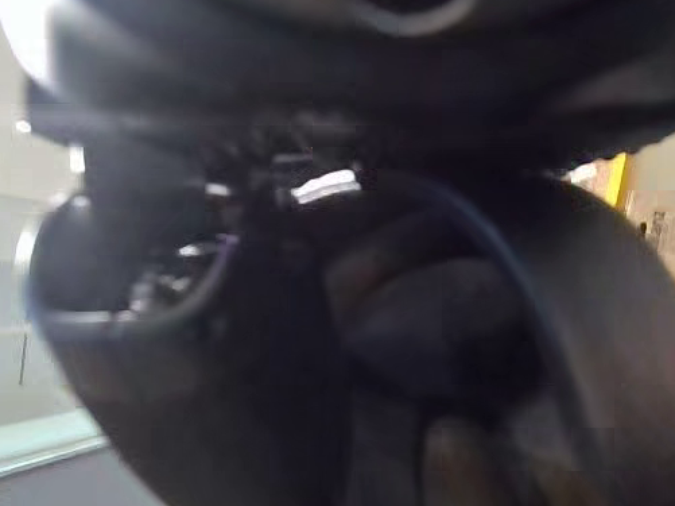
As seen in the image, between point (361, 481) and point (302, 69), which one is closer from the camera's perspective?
point (302, 69)

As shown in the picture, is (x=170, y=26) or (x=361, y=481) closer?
(x=170, y=26)

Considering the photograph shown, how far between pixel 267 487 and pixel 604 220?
64 millimetres

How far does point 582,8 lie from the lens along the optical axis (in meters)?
0.044

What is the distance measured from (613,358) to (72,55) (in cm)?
7.7

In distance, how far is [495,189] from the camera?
0.060 metres

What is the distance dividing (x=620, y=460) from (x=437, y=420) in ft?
0.087

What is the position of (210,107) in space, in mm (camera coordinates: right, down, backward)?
(-15, -17, -51)

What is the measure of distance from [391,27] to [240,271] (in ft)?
0.109

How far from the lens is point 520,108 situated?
0.165ft

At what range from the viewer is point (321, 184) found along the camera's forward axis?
0.211 ft

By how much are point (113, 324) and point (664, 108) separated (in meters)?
0.073

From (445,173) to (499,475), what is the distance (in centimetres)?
4.9

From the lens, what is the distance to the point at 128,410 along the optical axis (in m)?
0.052

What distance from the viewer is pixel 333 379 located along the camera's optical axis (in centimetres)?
6.6

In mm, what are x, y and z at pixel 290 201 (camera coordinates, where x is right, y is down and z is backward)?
(-7, -7, -62)

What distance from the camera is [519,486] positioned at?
0.060 metres

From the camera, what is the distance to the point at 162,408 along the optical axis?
5.2 centimetres

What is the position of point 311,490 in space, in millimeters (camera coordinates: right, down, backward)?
(-4, 38, -63)

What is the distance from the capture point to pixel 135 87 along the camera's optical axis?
51 mm
